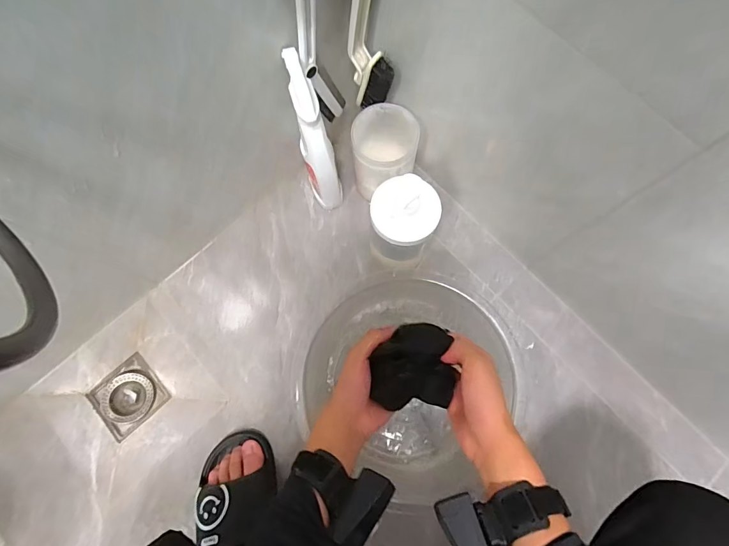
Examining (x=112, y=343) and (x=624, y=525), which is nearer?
(x=624, y=525)

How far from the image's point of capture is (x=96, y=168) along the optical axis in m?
0.42

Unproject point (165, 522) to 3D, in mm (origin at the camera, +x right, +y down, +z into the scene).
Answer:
(-291, 364, 578)

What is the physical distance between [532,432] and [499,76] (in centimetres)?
50.0

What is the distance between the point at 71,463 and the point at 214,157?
1.654 ft

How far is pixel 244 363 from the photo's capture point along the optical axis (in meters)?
0.63

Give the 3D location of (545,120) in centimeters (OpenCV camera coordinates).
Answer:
(18.9, -15.9, 41.3)

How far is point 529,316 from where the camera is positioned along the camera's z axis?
0.64 m

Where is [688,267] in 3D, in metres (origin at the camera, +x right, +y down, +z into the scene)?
(0.331, -0.006, 0.405)

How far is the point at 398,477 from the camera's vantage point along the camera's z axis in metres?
0.56

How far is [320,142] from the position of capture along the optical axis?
0.54 meters

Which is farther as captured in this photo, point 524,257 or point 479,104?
point 524,257

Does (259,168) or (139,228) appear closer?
(139,228)

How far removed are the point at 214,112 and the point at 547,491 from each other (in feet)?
1.73

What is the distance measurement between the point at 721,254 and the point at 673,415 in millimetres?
347

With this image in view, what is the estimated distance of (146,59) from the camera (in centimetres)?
37.8

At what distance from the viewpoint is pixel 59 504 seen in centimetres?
58.2

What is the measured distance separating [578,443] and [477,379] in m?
0.34

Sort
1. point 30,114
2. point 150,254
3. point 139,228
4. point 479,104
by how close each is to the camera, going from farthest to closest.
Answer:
point 150,254 → point 139,228 → point 479,104 → point 30,114

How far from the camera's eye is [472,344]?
42.7 cm

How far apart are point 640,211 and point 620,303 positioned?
6.80 inches

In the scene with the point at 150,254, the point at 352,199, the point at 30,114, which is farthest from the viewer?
the point at 352,199

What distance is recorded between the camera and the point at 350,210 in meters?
0.69
